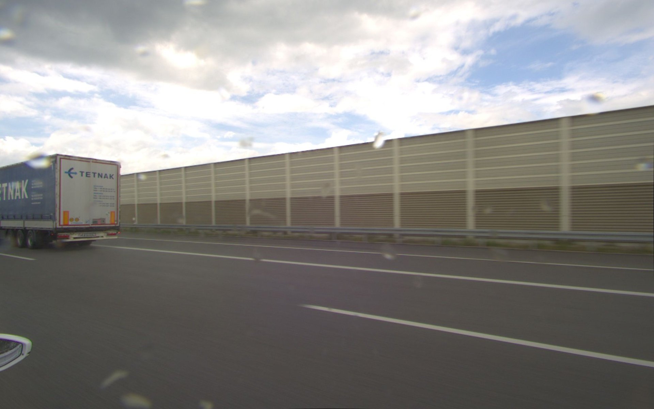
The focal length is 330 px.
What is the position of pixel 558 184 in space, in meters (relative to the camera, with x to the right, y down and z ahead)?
(10.63, -1.16, 15.36)

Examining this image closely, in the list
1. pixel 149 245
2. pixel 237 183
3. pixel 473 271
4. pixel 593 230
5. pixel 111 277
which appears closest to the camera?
pixel 111 277

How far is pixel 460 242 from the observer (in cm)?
1619

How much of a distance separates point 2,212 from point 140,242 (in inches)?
284

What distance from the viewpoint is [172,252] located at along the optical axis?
44.2 feet

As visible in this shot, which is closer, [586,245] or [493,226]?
[586,245]

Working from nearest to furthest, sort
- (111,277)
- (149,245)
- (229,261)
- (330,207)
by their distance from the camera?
(111,277)
(229,261)
(149,245)
(330,207)

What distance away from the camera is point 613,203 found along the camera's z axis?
1422 cm

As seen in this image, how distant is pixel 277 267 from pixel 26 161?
15.3 meters

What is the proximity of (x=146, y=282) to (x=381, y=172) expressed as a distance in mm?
15040

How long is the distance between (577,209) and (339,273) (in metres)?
12.6

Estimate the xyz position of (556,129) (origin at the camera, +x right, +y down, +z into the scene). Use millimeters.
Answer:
(10496, -3614, 15356)

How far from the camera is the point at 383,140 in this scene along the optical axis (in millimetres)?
19733

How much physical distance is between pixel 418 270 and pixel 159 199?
2995cm

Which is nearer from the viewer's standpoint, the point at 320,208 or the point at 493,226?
the point at 493,226

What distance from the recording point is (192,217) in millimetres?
29467

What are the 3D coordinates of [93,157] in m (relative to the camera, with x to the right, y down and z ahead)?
(-10.02, -2.20, 14.33)

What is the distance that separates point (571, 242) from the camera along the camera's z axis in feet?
49.2

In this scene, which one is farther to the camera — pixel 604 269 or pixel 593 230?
pixel 593 230

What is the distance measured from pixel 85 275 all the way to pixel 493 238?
16566 mm

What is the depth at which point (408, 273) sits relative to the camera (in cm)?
859

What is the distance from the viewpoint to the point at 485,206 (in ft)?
55.2

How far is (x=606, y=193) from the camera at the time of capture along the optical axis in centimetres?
1431
